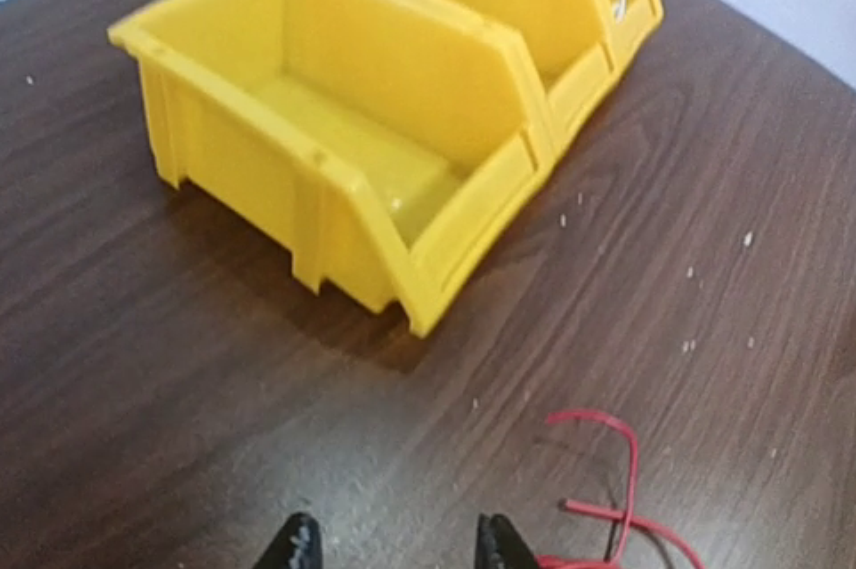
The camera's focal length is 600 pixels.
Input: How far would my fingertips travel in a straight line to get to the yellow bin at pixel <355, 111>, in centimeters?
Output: 26.7 cm
